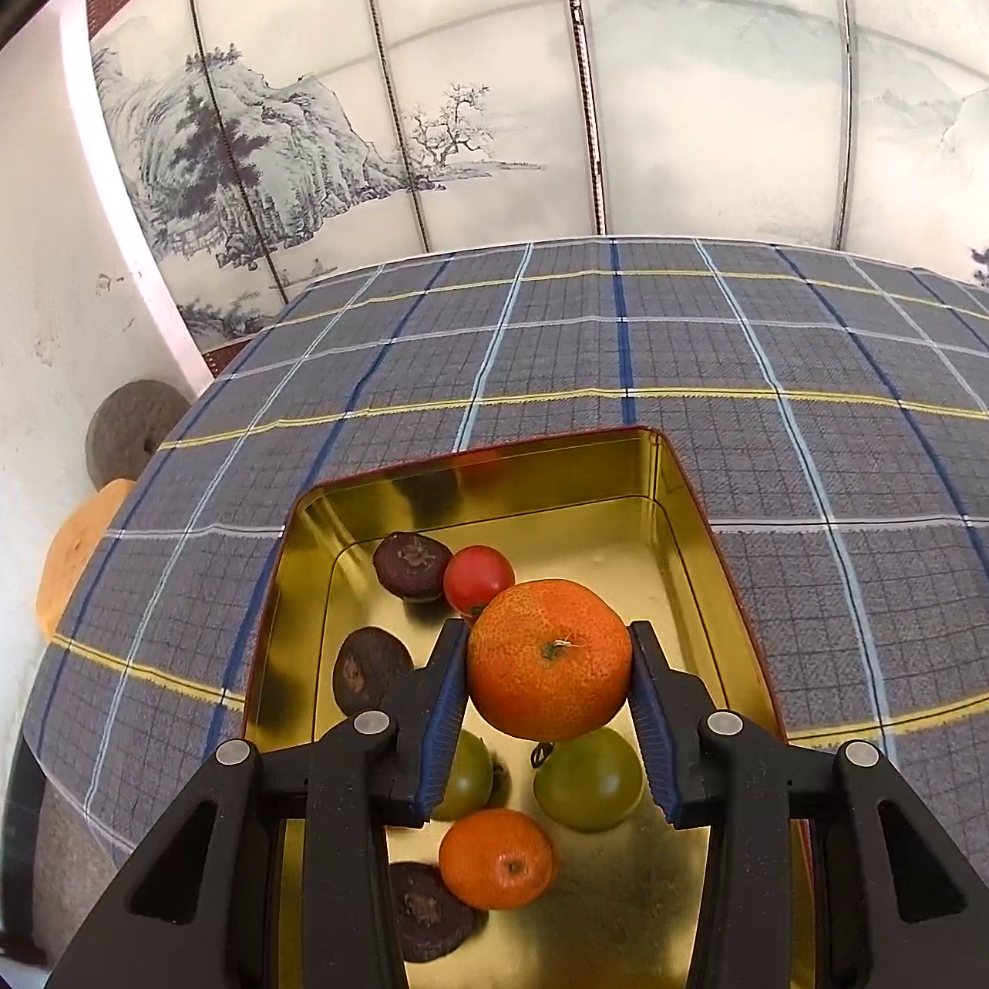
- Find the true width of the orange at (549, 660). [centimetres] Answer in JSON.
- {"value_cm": 3.6}
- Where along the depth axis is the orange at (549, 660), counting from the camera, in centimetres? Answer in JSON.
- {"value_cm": 9.3}
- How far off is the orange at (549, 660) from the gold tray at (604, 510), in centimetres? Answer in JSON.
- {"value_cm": 15.1}
